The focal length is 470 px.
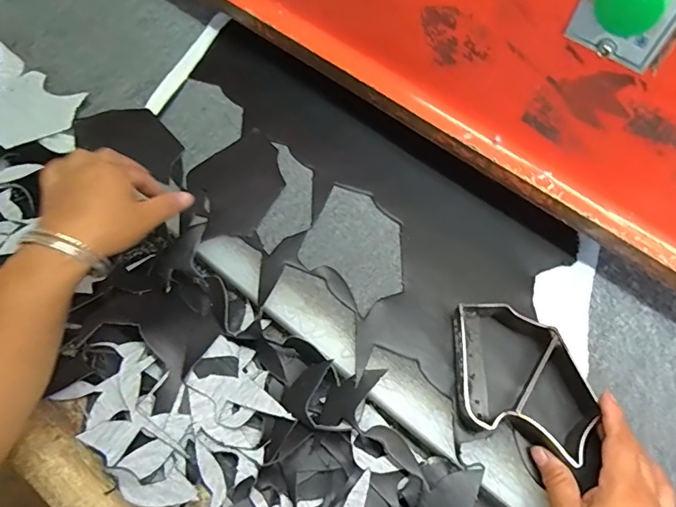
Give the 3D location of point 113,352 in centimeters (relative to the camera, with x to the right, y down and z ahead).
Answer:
(-21.1, 9.3, 44.5)

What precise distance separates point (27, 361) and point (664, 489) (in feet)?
1.623

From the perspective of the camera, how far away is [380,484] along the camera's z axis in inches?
15.59

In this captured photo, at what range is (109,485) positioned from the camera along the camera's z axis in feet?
1.256

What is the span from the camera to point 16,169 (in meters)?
0.530

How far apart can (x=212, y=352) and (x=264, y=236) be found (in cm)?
12.8

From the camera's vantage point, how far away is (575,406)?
0.411 m

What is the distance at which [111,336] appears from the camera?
447mm

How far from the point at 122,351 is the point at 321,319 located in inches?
7.48

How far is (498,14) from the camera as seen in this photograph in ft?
1.182

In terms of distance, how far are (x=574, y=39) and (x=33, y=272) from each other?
1.377 feet

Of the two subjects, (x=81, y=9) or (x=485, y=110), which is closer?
(x=485, y=110)

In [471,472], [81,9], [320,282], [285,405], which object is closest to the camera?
[471,472]

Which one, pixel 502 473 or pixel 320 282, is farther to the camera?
pixel 320 282

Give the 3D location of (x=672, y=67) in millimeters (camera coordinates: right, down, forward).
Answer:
(220, -123, 302)

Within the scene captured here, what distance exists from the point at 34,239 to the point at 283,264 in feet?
0.679

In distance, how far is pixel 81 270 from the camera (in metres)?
0.370

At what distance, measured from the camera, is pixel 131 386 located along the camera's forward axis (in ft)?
1.389

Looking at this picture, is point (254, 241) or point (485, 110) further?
point (254, 241)

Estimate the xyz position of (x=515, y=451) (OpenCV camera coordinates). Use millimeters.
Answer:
(154, 172, 395)

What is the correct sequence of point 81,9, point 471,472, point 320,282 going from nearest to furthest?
point 471,472
point 320,282
point 81,9

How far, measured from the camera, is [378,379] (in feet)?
1.384

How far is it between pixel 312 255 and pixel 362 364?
0.400ft
